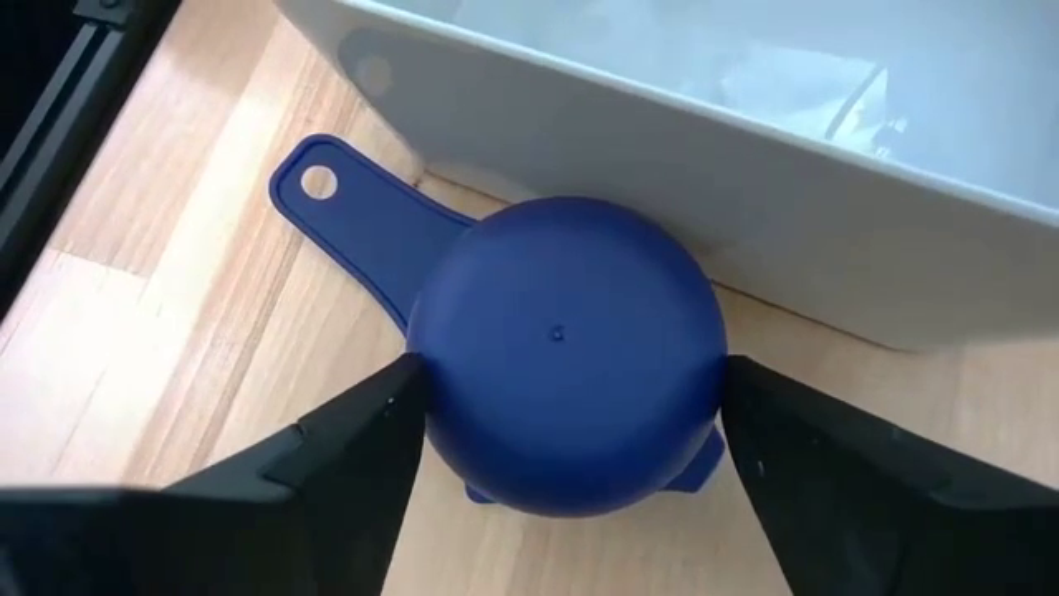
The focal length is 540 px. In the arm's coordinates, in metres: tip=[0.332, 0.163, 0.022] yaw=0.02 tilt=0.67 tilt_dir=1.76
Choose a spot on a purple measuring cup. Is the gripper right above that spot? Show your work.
Purple measuring cup: at (563, 358)
Going straight down, the gripper lands at: (582, 386)
Gap right in the image ≈ -0.003 m
Gap up in the image ≈ 0.003 m
Image right, in the arm's axes = (cos(yaw), sin(yaw)) = (cos(0.02), sin(0.02)) = (1.000, 0.020)
Image up, in the arm's axes = (-sin(yaw), cos(yaw)) = (-0.020, 1.000)
Move = gap right × image right + gap up × image up = -0.003 × (1.000, 0.020) + 0.003 × (-0.020, 1.000) = (-0.003, 0.003) m
Goal = tip + move = (0.332, 0.163) + (-0.003, 0.003) = (0.329, 0.166) m
Distance to move = √((-0.003)² + 0.003²) = 0.004 m
Lined up (within 0.02 m)? 0.004 < 0.02, so yes
